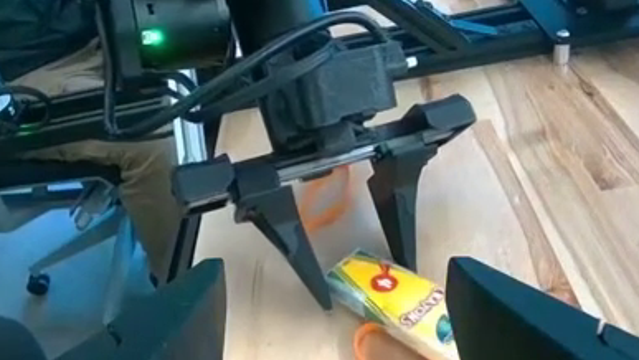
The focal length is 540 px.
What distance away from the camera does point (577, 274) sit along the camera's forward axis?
30.2 cm

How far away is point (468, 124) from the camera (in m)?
0.316

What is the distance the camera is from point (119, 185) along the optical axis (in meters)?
1.098

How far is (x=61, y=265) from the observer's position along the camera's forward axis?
160.4 cm

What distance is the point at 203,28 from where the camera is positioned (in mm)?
274

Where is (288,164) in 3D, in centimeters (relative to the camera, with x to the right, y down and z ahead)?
(-1.7, -0.9, 29.2)

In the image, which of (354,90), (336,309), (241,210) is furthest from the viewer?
(336,309)

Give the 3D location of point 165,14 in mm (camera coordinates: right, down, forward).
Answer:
(-77, -83, 264)

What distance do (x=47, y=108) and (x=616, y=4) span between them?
555mm

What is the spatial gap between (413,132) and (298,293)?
119mm

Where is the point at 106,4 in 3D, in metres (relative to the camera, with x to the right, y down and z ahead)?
(-0.104, -0.086, 0.256)

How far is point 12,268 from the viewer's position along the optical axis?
1.650m

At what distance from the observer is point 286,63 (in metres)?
0.269

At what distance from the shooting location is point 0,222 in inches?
47.18

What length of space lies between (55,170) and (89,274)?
0.527m

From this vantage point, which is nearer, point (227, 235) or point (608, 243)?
point (608, 243)

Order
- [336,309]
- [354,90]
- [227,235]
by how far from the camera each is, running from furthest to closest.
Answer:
[227,235] > [336,309] > [354,90]

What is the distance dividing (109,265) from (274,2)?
144.9 centimetres

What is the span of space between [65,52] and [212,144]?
0.867 m

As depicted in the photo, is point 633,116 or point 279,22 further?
point 633,116

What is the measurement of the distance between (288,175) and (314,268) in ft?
0.181

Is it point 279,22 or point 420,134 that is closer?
point 279,22

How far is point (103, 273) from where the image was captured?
1.542 metres
